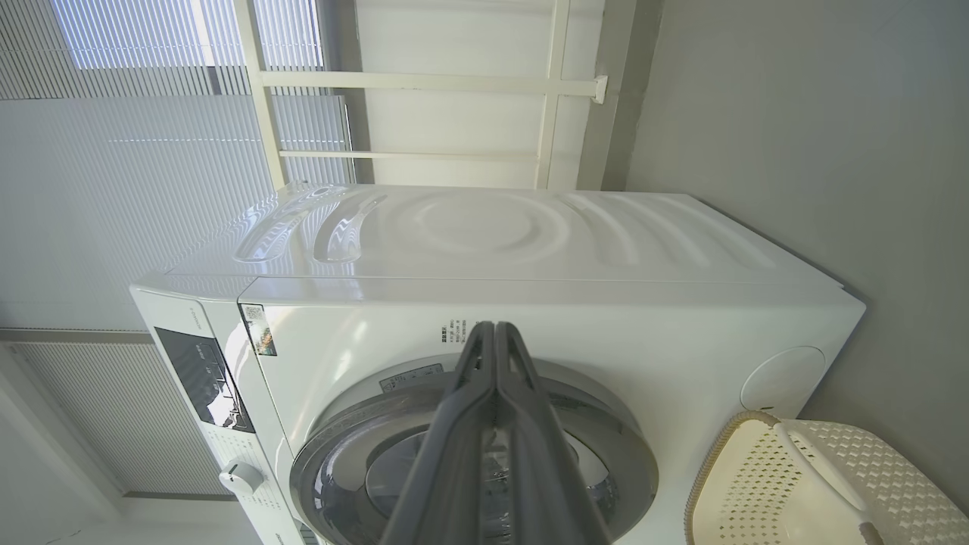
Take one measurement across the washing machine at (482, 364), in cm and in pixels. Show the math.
Real span ~ 74.2 cm
Opposite edges: (168, 364), (830, 364)
Span in pixels = 830 - 168 = 662 px
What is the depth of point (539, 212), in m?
0.572
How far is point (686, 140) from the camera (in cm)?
77.5
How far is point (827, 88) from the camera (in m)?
0.452
